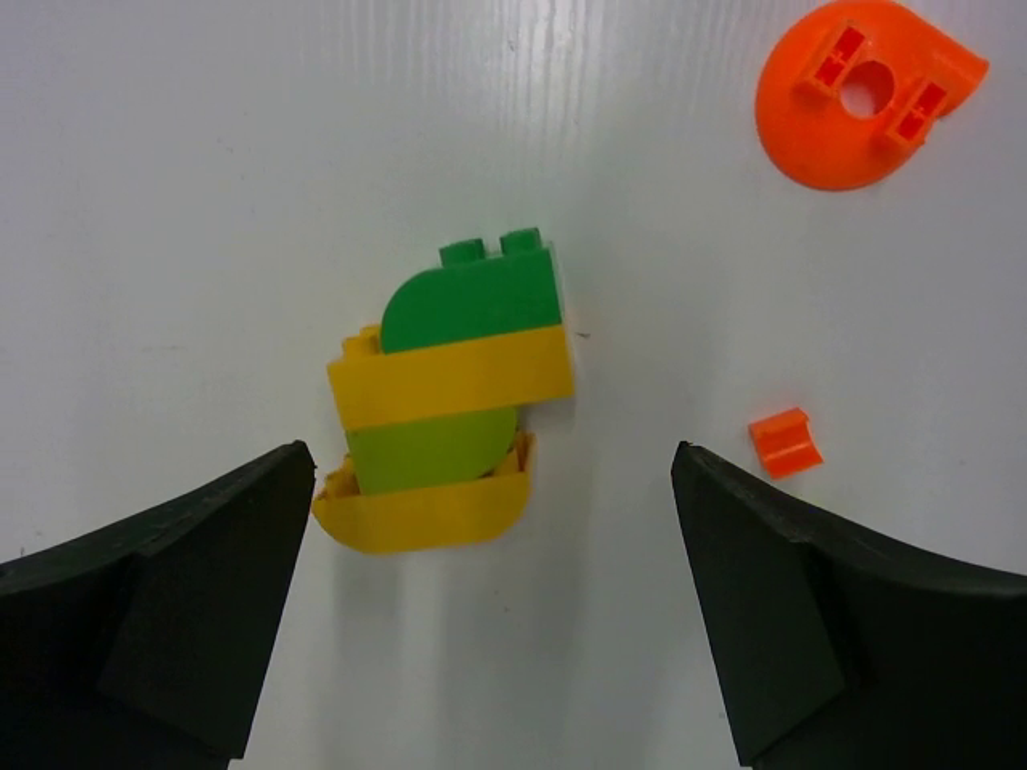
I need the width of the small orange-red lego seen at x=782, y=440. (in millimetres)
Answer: Best guess: 16mm.
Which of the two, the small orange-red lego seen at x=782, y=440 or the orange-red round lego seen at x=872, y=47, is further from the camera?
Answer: The small orange-red lego, it's more distant.
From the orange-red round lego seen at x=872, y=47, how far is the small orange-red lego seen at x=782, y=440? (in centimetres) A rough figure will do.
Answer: 11cm
